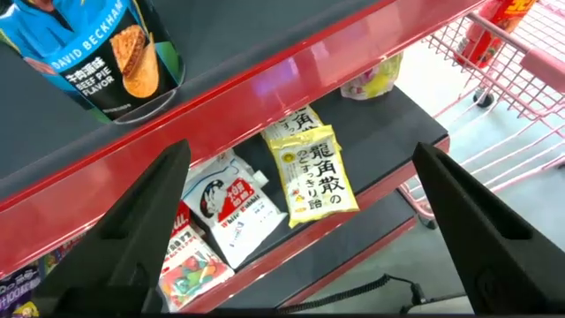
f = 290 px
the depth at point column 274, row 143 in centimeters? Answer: 62.0 centimeters
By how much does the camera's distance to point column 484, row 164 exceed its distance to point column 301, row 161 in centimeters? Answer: 46.2 centimeters
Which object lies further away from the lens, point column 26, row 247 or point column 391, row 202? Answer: point column 391, row 202
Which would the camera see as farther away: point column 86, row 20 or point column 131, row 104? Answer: point column 131, row 104
